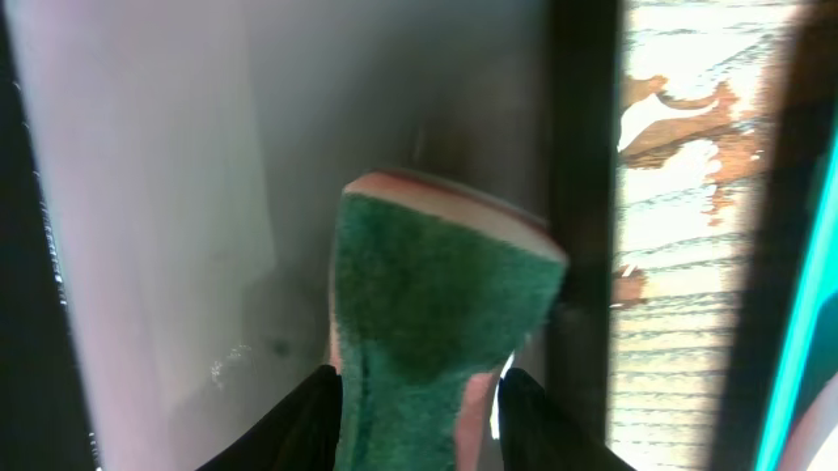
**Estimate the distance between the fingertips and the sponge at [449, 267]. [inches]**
approximately 1.2 in

